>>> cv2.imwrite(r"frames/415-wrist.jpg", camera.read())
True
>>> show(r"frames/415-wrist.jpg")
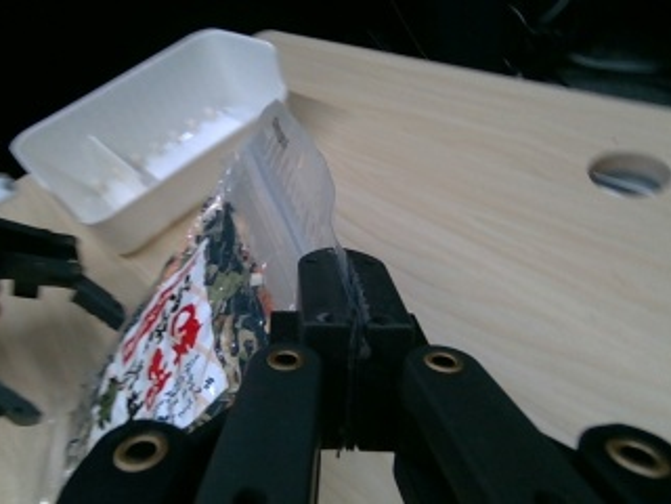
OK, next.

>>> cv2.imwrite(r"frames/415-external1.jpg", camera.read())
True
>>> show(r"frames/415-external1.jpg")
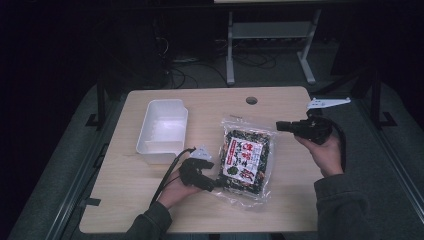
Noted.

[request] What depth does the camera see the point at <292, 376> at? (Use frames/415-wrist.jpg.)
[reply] 67mm.
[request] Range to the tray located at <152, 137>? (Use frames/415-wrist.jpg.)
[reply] 484mm.
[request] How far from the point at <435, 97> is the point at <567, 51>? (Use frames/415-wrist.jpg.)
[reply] 1438mm.
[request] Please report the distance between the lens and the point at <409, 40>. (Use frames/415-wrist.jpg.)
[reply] 1493mm.
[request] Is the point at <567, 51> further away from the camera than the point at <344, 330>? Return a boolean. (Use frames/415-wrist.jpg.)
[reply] True
